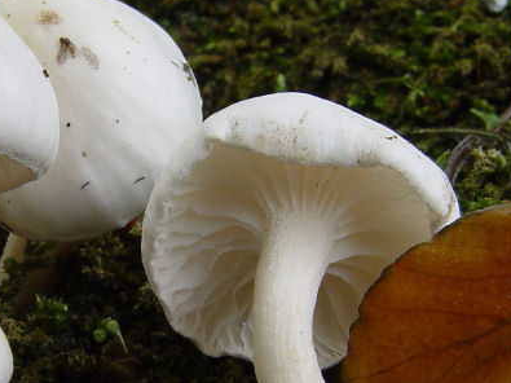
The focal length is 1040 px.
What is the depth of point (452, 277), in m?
0.158
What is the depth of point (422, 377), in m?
0.162
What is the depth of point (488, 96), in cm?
23.4
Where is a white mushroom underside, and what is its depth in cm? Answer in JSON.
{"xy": [233, 245], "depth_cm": 18.9}
